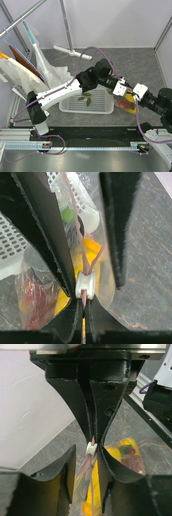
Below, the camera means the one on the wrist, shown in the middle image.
Query: does the white slider at (85, 284) fall within 1cm of gripper tips
1) Yes 2) No
Result: 2) No
